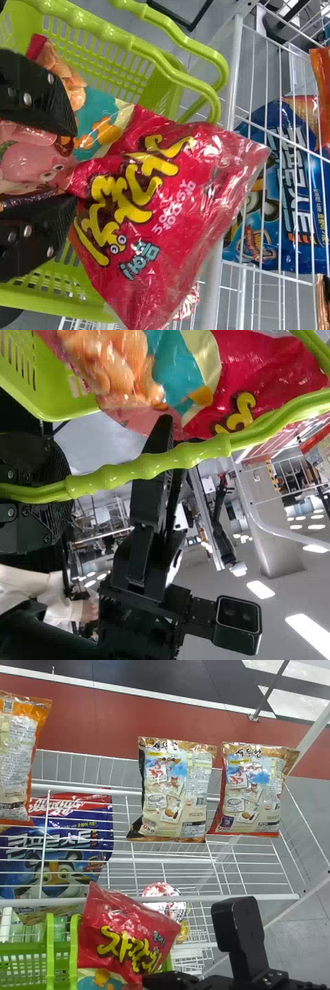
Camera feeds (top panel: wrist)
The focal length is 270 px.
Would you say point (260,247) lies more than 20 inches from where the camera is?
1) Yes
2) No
2
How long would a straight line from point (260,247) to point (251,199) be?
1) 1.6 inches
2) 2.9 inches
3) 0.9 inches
2
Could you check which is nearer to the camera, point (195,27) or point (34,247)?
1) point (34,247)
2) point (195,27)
1
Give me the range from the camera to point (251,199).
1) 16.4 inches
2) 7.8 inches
1
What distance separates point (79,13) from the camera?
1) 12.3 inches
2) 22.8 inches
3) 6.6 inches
3
